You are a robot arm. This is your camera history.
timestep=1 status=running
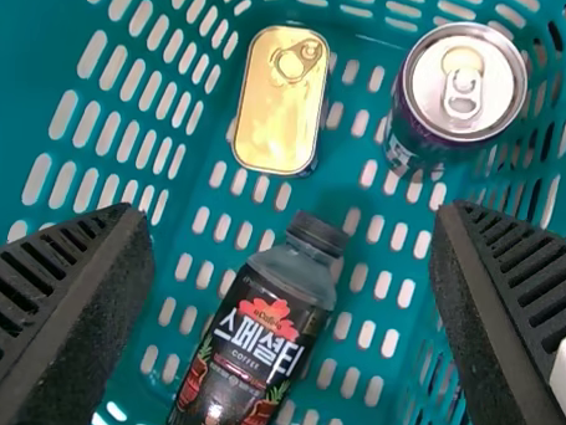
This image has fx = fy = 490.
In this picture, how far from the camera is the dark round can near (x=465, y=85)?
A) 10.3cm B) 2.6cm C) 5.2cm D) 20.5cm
D

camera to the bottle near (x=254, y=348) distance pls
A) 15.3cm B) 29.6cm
B

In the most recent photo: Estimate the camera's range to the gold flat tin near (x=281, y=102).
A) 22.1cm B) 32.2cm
B

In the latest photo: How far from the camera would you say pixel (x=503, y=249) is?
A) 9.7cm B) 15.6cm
A

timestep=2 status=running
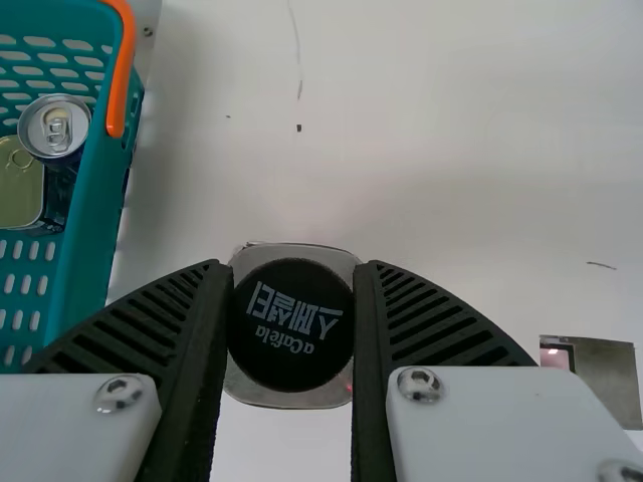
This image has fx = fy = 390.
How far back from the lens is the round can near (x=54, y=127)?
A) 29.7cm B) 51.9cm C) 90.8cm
A

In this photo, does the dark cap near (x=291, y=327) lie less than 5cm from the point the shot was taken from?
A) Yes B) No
B

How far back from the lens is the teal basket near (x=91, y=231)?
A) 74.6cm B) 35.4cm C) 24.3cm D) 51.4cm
C

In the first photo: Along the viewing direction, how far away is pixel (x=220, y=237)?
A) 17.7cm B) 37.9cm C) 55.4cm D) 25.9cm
B

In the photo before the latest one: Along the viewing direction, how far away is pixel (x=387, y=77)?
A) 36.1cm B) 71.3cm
A

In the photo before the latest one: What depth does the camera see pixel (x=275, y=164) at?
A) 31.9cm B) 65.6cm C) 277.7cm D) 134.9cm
A

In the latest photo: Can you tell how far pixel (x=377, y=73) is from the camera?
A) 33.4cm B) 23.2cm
A

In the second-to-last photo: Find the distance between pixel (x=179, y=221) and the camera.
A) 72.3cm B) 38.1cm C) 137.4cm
B

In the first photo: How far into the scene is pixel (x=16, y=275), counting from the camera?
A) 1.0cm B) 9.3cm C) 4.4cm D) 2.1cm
B

